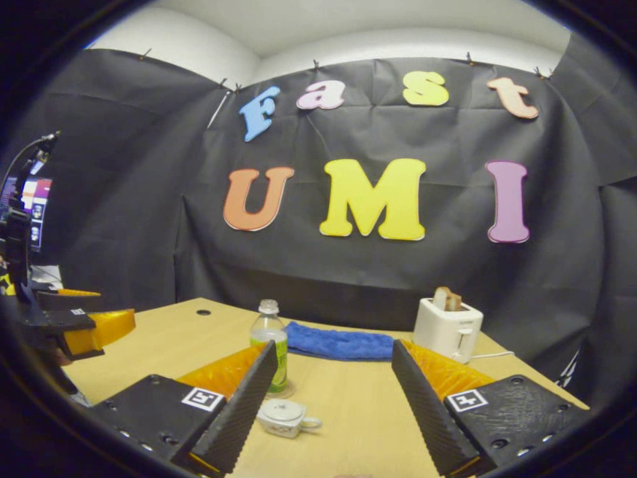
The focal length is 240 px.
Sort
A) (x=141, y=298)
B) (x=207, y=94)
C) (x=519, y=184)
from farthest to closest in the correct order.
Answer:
(x=207, y=94), (x=141, y=298), (x=519, y=184)

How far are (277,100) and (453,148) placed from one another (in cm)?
89.9

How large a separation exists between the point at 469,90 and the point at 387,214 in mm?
760

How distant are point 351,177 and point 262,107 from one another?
0.734 m

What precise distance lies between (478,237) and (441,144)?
39.8 cm

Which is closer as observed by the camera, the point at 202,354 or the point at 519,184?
the point at 202,354

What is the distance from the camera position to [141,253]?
0.845 meters

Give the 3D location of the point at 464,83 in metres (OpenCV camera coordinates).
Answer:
(0.621, -0.791, 0.667)

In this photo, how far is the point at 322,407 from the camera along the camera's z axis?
31.6 cm

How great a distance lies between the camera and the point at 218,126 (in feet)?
3.684

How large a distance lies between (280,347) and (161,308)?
644 mm

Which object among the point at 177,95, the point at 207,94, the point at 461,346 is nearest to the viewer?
the point at 461,346

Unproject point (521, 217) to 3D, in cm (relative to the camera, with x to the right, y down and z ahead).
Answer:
(61.3, -7.6, 51.6)

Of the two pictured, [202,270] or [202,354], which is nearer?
[202,354]

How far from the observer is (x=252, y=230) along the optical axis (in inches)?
34.87

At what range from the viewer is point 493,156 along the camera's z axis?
0.588 meters

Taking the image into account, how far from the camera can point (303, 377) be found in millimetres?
423

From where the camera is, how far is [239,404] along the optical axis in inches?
2.77

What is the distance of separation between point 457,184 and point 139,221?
1291 millimetres

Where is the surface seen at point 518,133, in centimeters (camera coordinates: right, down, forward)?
(70.2, -43.5, 52.5)

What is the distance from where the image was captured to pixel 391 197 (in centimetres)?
73.9

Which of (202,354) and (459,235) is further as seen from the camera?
(459,235)

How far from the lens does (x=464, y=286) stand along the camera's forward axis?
61.7 cm
